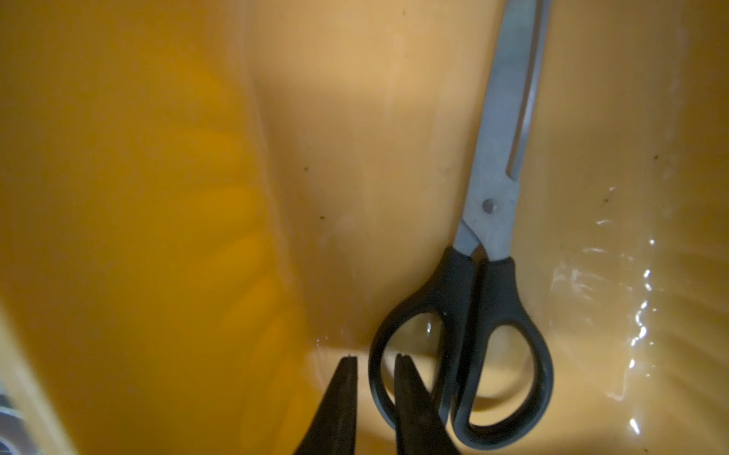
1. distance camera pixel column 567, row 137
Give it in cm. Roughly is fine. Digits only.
8
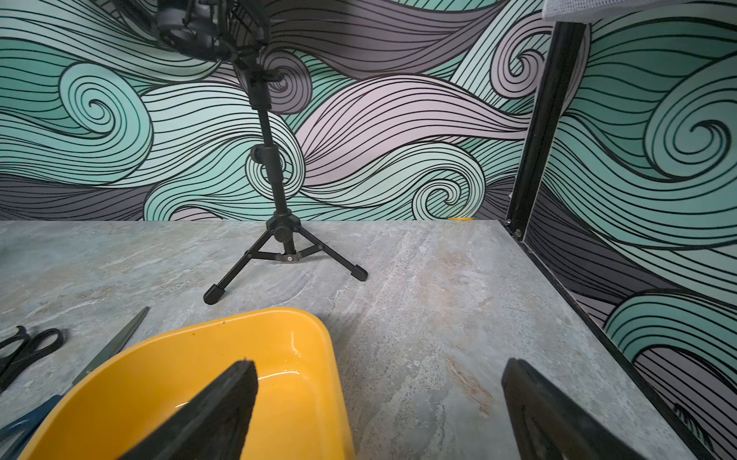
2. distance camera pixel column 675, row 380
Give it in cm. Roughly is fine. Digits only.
24
